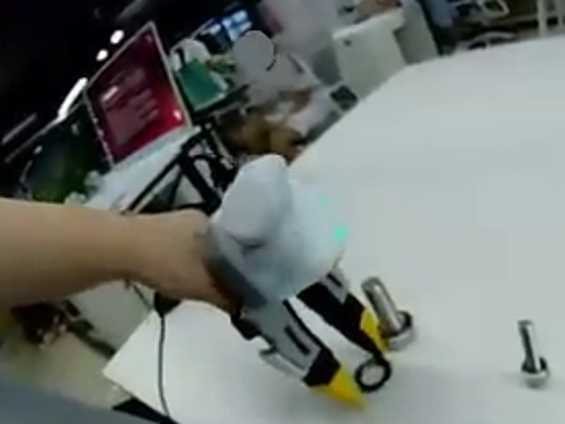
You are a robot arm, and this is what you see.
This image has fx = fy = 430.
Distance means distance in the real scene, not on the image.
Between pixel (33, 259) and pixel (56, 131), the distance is 534.7 cm.
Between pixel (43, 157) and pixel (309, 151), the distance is 462.0 cm.
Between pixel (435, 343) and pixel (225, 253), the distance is 19.8 cm.
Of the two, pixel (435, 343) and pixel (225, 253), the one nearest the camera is pixel (225, 253).
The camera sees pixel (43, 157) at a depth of 453.4 cm.
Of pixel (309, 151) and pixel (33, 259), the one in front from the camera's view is pixel (33, 259).
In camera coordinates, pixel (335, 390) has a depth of 29.6 cm.
